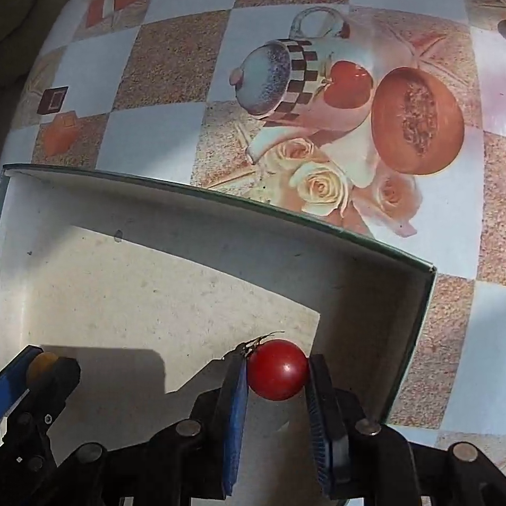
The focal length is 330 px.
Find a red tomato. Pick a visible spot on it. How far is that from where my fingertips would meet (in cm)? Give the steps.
Where the fingertips would meet: at (276, 373), depth ~ 12.9 cm
Red tomato: at (277, 368), depth ~ 10.9 cm
Forward = object depth - fingertip depth = 10.9 - 12.9 = -2.0 cm
Right of the fingertips ~ 0.0 cm
Down from the fingertips ~ -0.8 cm
Straight-line distance = sqrt(forward**2 + right**2 + down**2) = sqrt((-2.0)**2 + 0.0**2 + (-0.8)**2) = 2.2 cm
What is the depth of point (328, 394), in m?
0.091
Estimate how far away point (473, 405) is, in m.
0.115
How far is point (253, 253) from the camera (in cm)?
13.1
